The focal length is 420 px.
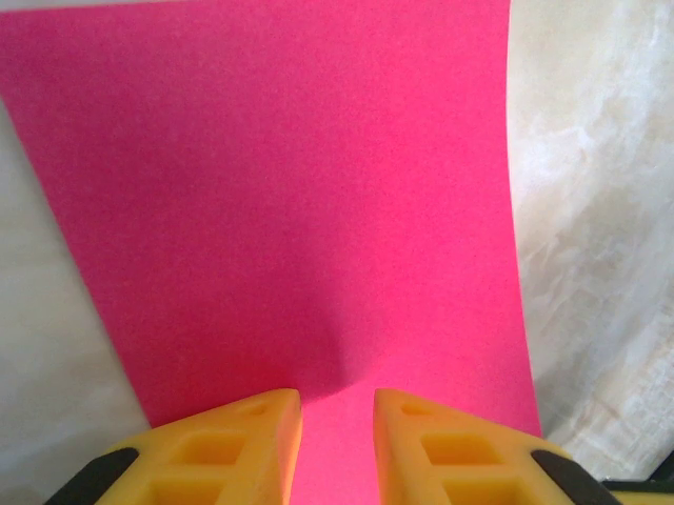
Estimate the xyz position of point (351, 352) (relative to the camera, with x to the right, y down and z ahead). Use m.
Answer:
(0.005, 0.022, 0.096)

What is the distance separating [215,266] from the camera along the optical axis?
0.071 m

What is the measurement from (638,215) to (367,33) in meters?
0.150

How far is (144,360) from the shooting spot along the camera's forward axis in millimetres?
70

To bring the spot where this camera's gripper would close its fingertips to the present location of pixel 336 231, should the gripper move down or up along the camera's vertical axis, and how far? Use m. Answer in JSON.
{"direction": "up", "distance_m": 0.039}

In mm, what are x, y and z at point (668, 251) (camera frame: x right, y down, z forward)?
(163, -2, 197)

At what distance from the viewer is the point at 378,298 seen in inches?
3.75

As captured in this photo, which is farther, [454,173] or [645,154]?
[645,154]

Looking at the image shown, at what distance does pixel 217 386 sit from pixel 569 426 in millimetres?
194

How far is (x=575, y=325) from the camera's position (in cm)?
16.5

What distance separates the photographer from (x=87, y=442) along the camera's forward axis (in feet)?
0.227

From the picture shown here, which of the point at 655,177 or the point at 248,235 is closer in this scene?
the point at 248,235

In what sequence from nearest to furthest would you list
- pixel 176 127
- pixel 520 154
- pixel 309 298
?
pixel 176 127, pixel 309 298, pixel 520 154

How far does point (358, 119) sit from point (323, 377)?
56mm

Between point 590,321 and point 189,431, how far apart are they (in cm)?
16.8

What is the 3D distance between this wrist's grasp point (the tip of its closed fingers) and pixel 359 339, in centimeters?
1.6

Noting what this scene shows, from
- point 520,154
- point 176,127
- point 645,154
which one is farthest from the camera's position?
point 645,154

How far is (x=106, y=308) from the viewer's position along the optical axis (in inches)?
2.50

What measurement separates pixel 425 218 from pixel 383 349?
0.110 ft

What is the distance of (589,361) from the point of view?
0.610 feet

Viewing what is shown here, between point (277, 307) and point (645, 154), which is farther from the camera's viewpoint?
point (645, 154)

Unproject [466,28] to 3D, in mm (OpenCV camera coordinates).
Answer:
(28, -47, 85)

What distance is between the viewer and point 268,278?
0.254ft

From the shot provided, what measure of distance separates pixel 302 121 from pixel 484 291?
0.075 metres

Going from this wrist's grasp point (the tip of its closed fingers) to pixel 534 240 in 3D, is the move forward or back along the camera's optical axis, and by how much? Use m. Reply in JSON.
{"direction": "forward", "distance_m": 0.033}

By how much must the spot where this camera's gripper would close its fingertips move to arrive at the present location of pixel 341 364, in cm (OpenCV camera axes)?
(0.2, -0.9, 0.2)

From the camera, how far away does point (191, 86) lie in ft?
0.198
